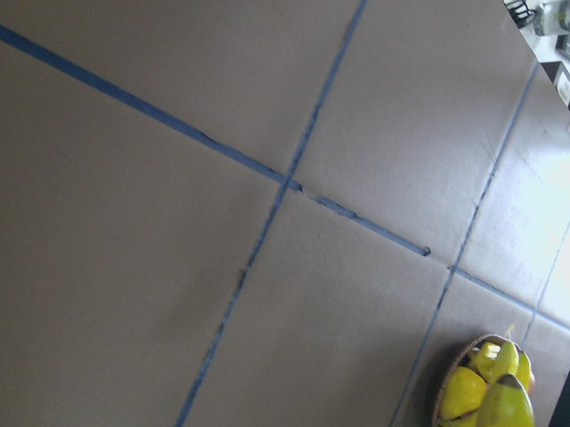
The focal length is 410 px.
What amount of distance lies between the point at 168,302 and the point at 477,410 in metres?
0.561

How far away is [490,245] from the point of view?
2.473 feet

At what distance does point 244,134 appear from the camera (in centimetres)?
41.3

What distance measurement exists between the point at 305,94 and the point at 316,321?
27.7 centimetres

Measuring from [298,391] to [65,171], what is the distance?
0.384m

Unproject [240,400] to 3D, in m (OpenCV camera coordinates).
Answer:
(-0.051, 0.214, 0.478)

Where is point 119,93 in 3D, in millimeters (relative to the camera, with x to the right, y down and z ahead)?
(-135, -100, 338)

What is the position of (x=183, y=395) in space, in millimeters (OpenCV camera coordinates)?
(-106, 187, 431)

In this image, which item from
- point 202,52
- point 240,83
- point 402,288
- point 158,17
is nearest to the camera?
point 158,17

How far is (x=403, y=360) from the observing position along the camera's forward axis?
0.660 meters

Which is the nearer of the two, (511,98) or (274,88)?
(274,88)

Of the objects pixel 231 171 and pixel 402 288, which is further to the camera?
pixel 402 288

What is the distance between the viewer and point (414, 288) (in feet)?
2.098

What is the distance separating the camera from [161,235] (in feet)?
1.256

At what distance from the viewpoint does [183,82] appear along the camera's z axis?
0.367m

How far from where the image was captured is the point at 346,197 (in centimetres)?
51.5

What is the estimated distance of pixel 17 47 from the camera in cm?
29.2

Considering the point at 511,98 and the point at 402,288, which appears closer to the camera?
the point at 402,288

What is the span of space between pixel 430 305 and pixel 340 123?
36.0cm

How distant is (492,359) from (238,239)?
0.542 metres

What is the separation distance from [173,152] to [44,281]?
0.150 m

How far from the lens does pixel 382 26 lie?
0.494 m

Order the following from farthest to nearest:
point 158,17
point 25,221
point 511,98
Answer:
point 511,98, point 158,17, point 25,221
